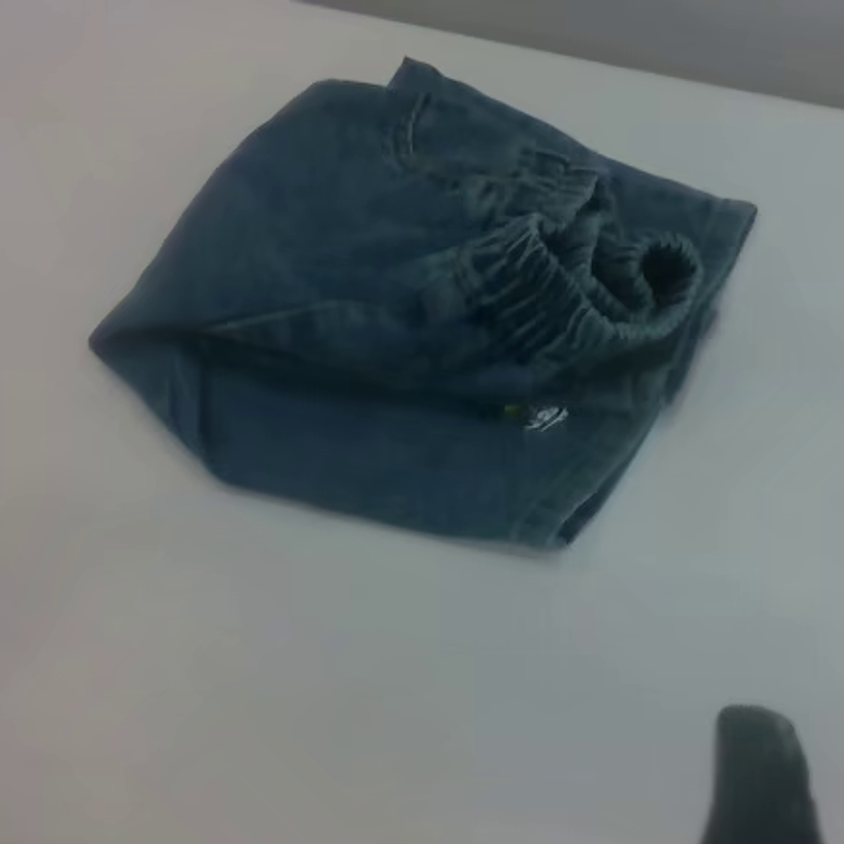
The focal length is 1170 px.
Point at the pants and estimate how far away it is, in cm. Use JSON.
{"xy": [367, 328], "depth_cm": 54.2}
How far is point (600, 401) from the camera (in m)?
0.559
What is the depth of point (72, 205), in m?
0.649
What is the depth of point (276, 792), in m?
0.458
